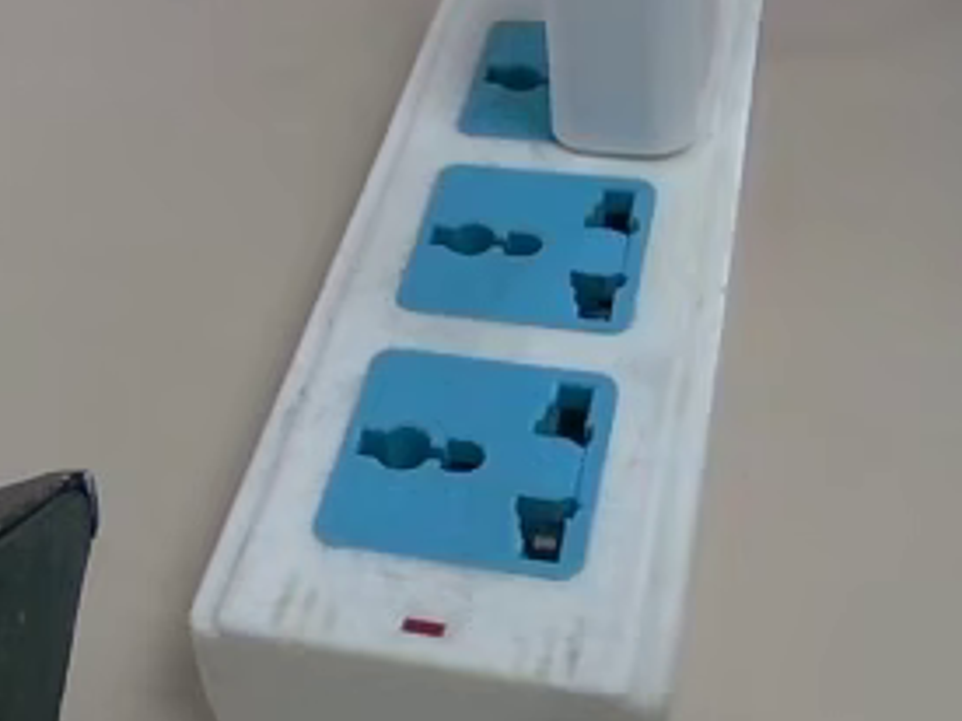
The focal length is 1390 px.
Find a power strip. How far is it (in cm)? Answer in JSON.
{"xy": [442, 596], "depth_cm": 15.7}
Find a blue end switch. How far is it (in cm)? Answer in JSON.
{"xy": [467, 456], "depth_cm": 17.3}
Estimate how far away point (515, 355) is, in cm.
18.1
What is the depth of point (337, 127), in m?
0.260
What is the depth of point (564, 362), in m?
0.180
